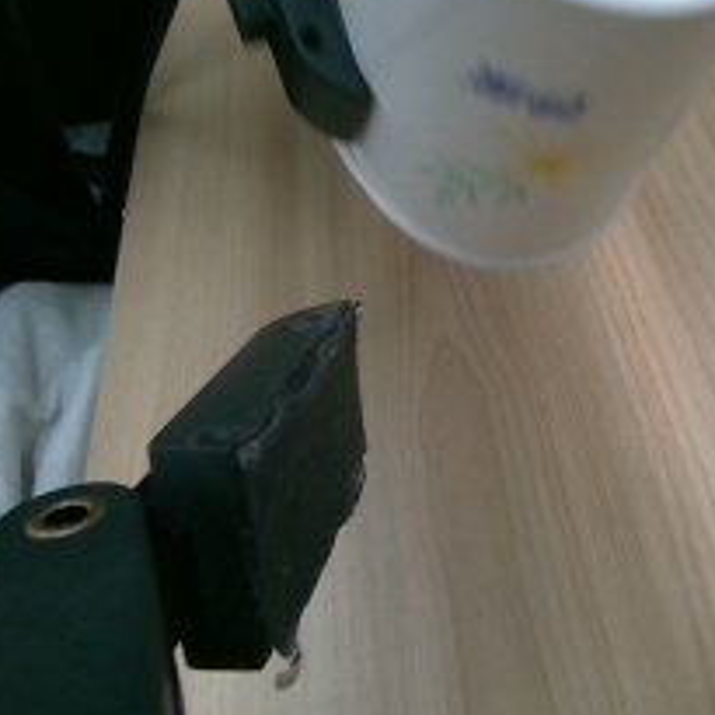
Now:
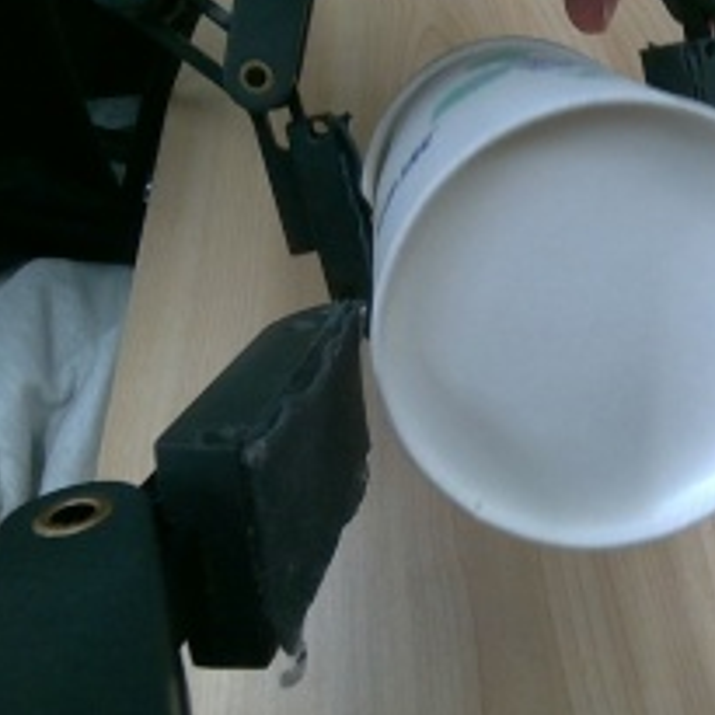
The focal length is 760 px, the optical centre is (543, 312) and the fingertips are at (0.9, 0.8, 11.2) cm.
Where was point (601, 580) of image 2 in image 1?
[571, 556]
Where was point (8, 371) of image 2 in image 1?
out of view
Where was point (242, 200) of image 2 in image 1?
[215, 212]
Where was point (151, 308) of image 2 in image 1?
[131, 324]
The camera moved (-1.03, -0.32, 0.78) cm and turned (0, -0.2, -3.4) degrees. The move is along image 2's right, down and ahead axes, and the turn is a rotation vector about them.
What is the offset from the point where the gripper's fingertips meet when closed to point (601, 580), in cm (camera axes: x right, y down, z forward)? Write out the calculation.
Match in image 1: (571, 556)
Lens distortion: small
With the camera's turn undone = (571, 556) rotated by (0, 0.2, 3.4) degrees = (559, 557)
Parallax in x = 559 - 601 = -42 px
Pixels from centre = 559 - 543 = 16 px
Depth = (focal length * move right - pixels from centre * move ahead) / parallax = (760 * (-1.03) - 16 * 0.78) / (-42) = (-782.8 - 12.48) / (-42) = -795.28 / (-42) = 18.9 cm
Right of the camera = (x - centre x) * depth / focal length = (601 - 543) * 18.9 / 760 = 1.4 cm
Down from the camera = (y - centre y) * depth / focal length = (580 - 312) * 18.9 / 760 = 6.7 cm
Offset = (right, down, depth) - fingertips = (1.4, 6.7, 18.9) - (0.9, 0.8, 11.2) = (0.5, 5.9, 7.7) cm
If I closed now, would that point be between the fingertips? no
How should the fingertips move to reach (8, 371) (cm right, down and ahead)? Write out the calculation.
Match in image 1: out of view, so can't triangulate
Depth ≈ 25.6 cm
Right of the camera ≈ -18.2 cm
Down from the camera ≈ 2.0 cm
Offset = (right, down, depth) - fingertips = (-18.2, 2.0, 25.6) - (0.9, 0.8, 11.2) = (-19.1, 1.2, 14.4) cm
If I closed now, would that point be between the fingertips? no
